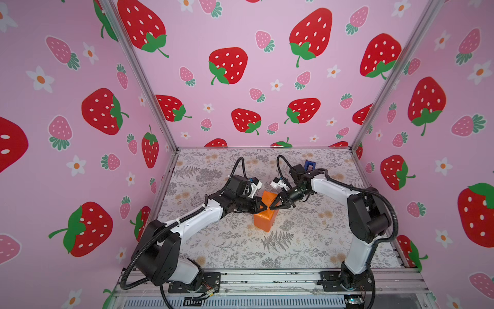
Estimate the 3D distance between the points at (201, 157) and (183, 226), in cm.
76.2
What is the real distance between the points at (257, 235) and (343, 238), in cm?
39.9
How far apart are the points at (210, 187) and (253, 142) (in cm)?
41.7
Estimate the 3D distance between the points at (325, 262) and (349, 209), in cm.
40.6
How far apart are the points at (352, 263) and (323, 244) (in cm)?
22.7
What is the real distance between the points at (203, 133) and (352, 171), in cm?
94.1
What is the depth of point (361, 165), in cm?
121.1
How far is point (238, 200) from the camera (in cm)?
70.6
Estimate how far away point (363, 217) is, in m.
0.501
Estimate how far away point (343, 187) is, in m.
0.577
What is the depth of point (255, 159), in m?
1.181
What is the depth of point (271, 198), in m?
0.853
